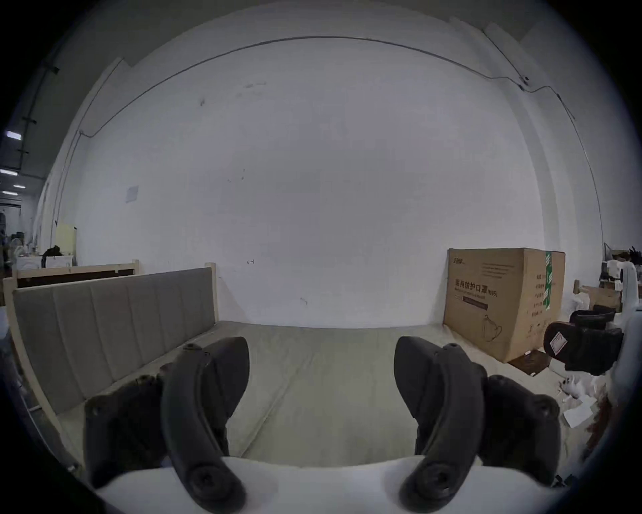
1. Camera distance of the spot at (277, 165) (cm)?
108.7 cm.
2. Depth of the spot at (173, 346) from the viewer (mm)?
642 mm.
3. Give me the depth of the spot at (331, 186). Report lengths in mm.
1079 mm.
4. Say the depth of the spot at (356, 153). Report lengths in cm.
106.1 cm.
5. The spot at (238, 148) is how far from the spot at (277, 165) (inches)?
13.6 in.
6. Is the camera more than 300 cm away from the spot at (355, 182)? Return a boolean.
False
